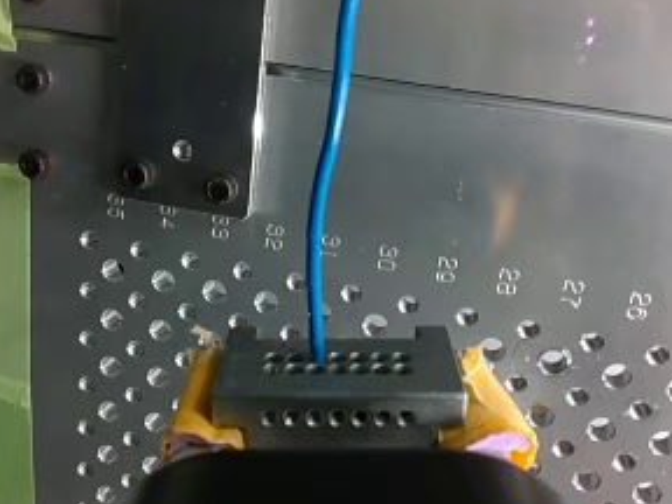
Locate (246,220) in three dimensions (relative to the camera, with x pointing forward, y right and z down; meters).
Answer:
(0.243, -0.031, -0.011)

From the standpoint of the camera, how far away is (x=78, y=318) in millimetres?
270

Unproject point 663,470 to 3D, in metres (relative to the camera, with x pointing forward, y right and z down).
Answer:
(0.235, 0.109, 0.073)

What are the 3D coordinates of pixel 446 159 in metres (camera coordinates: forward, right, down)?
(0.223, 0.035, -0.029)

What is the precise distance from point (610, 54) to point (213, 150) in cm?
12.5

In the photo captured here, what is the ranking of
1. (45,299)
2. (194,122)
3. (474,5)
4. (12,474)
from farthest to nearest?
(12,474) > (45,299) > (194,122) > (474,5)

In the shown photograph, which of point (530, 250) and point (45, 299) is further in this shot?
point (45, 299)

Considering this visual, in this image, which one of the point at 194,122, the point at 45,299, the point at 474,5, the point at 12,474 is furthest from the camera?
the point at 12,474

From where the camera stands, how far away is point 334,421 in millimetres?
113

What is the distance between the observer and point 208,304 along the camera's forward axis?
0.838 ft

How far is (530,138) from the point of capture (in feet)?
0.708

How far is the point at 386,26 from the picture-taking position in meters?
0.216

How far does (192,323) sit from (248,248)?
0.125ft

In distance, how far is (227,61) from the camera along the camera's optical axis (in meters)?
0.225

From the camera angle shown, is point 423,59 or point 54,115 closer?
point 423,59

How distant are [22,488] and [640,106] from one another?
0.928 ft

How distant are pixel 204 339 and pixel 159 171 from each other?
6.2 cm

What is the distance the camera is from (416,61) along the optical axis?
217mm

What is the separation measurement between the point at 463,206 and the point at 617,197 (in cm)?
4.6

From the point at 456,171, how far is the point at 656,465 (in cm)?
11.9

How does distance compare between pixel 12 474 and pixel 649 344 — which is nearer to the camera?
pixel 649 344

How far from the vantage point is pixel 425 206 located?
22.8 cm

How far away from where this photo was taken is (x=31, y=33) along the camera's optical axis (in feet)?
0.793
